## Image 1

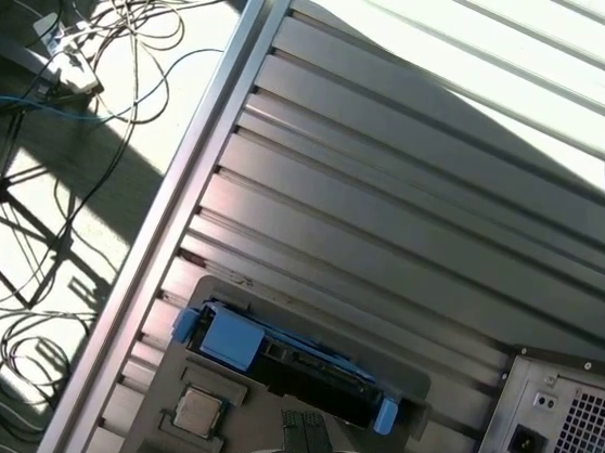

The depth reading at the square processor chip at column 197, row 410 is 14 inches.
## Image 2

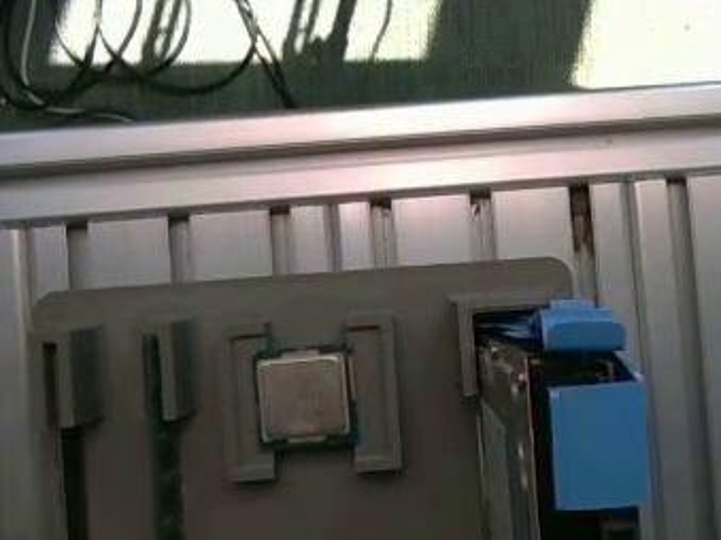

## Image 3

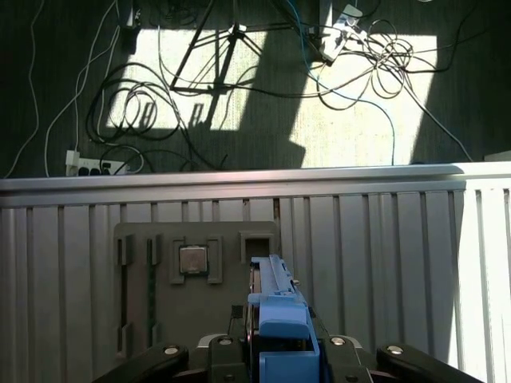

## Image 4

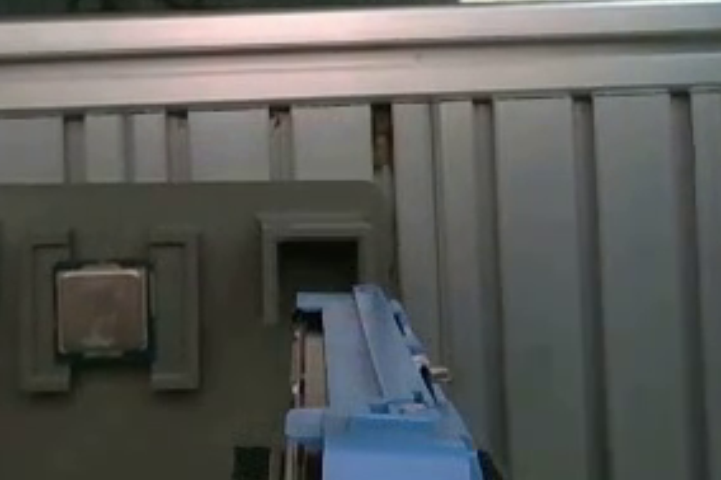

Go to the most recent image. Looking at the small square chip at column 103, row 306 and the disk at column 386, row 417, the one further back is the small square chip.
